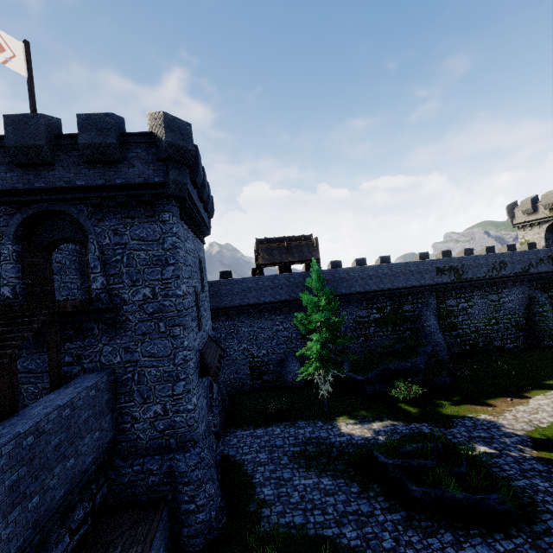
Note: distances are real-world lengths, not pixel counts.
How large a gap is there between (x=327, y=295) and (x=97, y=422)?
14280 millimetres

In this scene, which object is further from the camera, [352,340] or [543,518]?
[352,340]

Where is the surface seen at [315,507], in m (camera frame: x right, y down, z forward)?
(1.64, 9.65, 11.54)

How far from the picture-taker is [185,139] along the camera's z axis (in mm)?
11734

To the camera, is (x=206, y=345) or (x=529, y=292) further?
(x=529, y=292)

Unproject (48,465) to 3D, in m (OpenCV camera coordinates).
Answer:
(-6.09, 5.05, 7.39)

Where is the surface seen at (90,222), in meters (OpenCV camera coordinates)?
(-7.72, -2.24, 11.47)

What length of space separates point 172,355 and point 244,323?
14.5m

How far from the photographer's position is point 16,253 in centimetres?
1123

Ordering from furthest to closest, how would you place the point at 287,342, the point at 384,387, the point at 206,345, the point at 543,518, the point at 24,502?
the point at 287,342 > the point at 384,387 > the point at 206,345 > the point at 543,518 > the point at 24,502

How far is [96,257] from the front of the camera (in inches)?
446

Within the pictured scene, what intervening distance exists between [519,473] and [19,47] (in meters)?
28.0

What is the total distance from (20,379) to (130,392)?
419cm

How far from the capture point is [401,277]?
91.8 feet

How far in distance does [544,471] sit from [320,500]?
32.6 feet

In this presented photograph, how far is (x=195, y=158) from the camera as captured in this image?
1387 cm

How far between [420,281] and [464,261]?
17.9 ft

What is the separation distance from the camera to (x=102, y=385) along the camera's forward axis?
1049 centimetres

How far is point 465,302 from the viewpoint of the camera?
1159 inches

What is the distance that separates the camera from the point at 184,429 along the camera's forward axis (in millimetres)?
11812

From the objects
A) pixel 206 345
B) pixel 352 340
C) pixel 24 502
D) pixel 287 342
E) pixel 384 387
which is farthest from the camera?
pixel 287 342

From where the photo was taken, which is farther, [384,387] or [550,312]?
[550,312]

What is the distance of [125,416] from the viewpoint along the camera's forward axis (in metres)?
11.5
